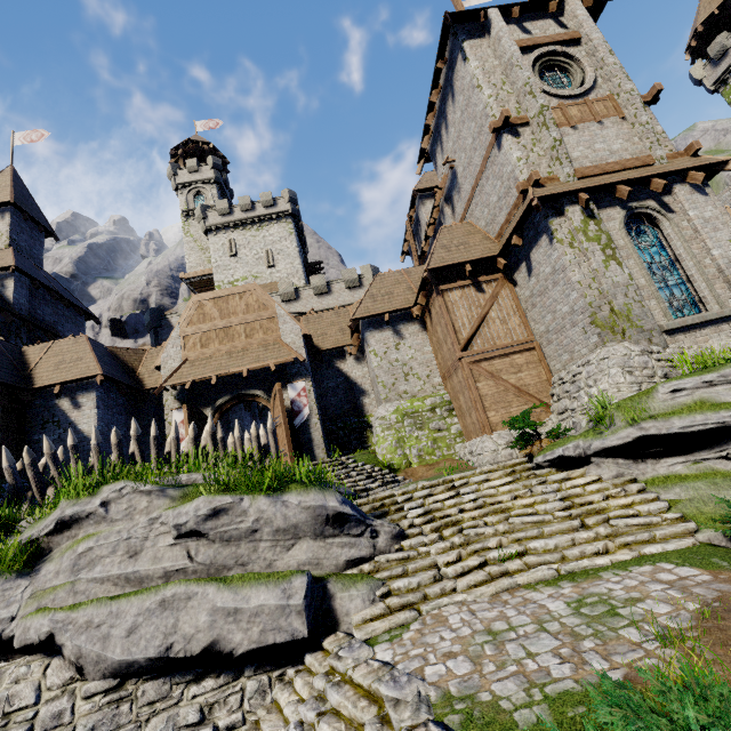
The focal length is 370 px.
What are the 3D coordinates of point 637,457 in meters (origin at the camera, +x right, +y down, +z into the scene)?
(6.61, 2.23, 8.87)

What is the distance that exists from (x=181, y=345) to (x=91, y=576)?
454 inches

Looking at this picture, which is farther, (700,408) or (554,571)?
(700,408)

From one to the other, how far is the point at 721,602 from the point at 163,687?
27.6 feet

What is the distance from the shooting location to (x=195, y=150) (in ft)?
171

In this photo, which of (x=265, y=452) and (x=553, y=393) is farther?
(x=553, y=393)

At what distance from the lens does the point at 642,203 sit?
11.9 metres

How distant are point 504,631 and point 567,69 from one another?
18.6 m

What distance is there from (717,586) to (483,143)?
15.2m

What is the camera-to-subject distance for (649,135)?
12617 mm

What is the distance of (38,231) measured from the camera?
2816 cm

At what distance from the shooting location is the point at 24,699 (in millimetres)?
5809

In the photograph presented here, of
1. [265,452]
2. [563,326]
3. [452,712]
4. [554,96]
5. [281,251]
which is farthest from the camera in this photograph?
[281,251]

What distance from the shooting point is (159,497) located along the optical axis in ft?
24.8

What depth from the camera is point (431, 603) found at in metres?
6.75

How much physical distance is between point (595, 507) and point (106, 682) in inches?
387

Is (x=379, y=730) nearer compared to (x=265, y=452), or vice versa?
(x=379, y=730)

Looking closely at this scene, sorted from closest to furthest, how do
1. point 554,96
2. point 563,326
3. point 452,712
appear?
point 452,712, point 563,326, point 554,96

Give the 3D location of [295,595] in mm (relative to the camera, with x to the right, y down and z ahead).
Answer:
(-1227, 4019, 6383)

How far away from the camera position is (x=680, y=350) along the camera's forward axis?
33.9 ft

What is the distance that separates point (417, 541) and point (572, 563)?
10.2 ft

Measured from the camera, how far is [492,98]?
13.6 meters

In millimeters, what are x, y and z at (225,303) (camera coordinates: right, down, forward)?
(-6657, -2962, 17391)
